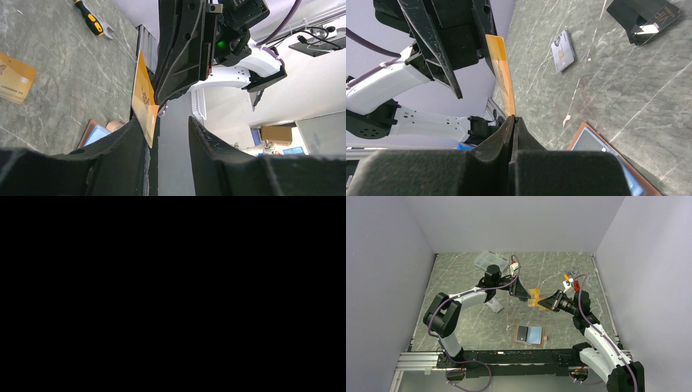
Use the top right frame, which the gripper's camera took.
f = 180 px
How much more distant than point (678, 102) is the black card seen at (647, 18)?
Answer:
3.6 centimetres
Could you estimate how far point (397, 87) is from the camera?
Answer:
33.9 centimetres
distance camera point (620, 95)
Answer:
28.3 centimetres
How far apart are point (620, 95) and the black card seen at (647, 18) in real space, point to point?
Answer:
11.6 centimetres
Point (538, 21) is how far from the camera?
Answer:
54.9 centimetres
